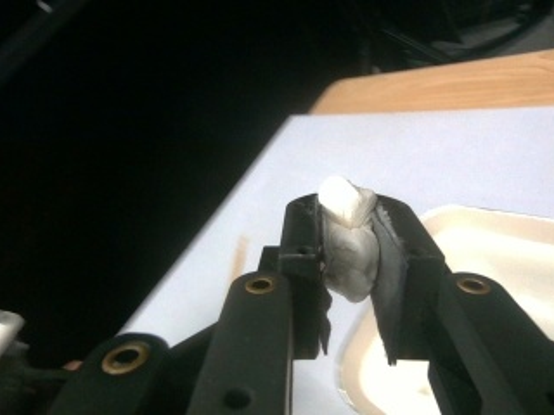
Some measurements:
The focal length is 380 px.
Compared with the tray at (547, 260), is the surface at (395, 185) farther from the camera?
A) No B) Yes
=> B
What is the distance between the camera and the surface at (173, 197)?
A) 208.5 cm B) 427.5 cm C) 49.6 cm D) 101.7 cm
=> D
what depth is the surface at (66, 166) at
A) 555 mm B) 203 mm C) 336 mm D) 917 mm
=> D
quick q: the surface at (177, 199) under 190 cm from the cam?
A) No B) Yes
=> B
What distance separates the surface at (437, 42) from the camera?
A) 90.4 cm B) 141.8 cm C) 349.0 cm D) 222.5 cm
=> B
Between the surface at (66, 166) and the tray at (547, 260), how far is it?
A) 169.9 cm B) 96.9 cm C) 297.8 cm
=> B
